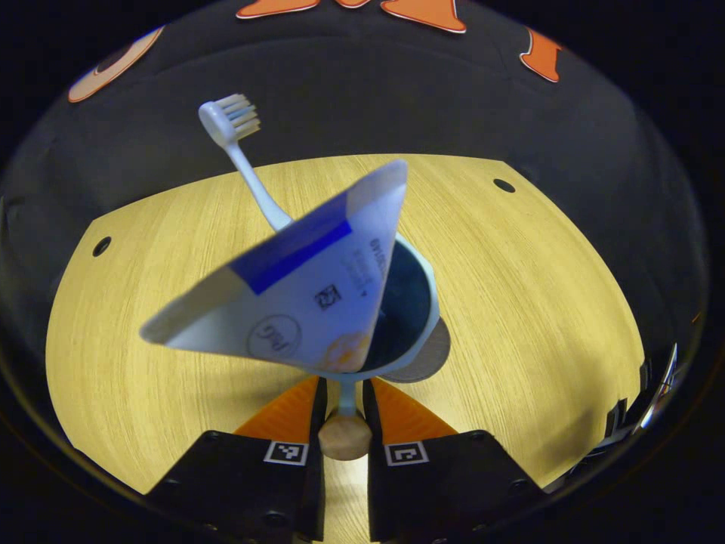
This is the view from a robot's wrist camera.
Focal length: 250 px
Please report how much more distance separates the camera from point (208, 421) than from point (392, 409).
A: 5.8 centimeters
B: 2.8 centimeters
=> A
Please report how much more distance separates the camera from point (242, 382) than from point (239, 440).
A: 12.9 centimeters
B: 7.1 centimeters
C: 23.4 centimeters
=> A
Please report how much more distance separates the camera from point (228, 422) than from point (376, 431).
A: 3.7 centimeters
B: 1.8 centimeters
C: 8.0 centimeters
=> C
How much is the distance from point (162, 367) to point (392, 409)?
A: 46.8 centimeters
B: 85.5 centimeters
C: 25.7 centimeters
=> C
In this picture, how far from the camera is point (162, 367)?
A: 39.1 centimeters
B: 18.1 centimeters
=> B
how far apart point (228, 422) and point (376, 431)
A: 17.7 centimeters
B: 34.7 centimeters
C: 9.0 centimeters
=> A
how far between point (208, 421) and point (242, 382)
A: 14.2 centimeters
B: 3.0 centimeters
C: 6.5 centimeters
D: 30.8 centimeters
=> C
